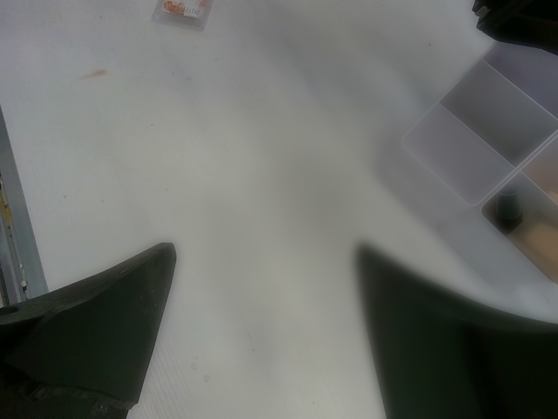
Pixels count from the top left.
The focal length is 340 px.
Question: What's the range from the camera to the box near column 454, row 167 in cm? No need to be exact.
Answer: Roughly 34 cm from the viewpoint.

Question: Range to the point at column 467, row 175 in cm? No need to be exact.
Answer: 33 cm.

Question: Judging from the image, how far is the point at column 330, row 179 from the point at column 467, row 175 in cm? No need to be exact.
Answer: Around 14 cm.

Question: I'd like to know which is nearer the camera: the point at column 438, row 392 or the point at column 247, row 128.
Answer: The point at column 438, row 392 sits closer.

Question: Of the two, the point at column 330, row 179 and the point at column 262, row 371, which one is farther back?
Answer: That's the point at column 330, row 179.

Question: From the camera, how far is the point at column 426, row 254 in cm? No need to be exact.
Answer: 37 cm or so.

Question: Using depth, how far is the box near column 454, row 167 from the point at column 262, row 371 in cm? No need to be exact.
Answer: My estimate is 27 cm.

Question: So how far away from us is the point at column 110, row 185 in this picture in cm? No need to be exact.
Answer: Its depth is about 36 cm.

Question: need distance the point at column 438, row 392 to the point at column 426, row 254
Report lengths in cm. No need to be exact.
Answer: Roughly 32 cm.

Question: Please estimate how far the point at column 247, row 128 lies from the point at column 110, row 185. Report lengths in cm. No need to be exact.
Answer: They're about 16 cm apart.

